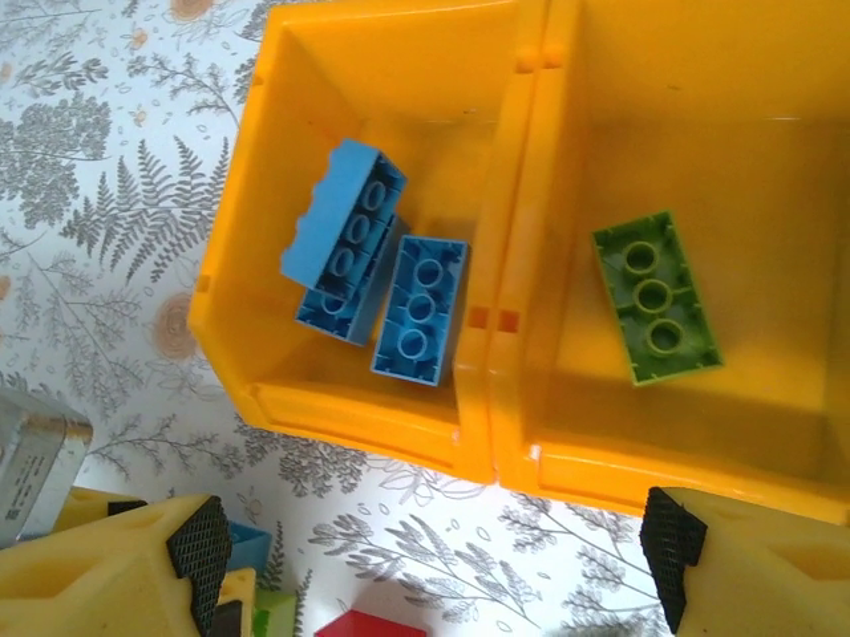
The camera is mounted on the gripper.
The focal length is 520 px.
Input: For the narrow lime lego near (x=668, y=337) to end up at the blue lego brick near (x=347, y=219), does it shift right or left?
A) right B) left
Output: B
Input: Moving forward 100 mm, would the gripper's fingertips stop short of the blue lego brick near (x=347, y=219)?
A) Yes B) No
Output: A
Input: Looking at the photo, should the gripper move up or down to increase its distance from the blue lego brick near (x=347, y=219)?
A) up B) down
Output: B
